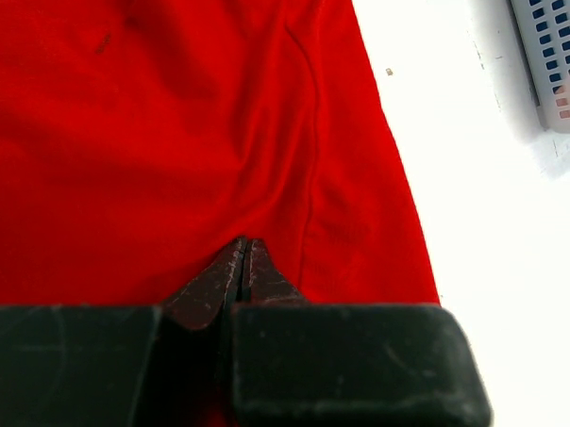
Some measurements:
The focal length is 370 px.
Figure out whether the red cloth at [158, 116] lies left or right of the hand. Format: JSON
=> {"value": "left"}
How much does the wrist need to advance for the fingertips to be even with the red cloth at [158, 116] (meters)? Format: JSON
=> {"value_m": 0.029}
